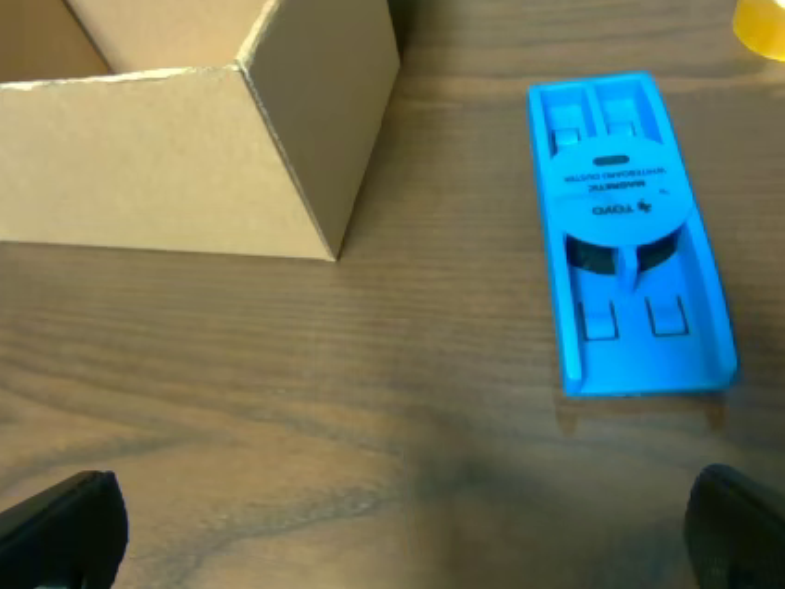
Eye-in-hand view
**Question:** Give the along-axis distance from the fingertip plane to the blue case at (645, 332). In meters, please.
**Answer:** About 0.11 meters along the axis.

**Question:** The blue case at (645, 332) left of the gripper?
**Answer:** no

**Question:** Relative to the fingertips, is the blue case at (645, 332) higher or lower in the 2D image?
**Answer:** The blue case at (645, 332) is higher in the 2D image.

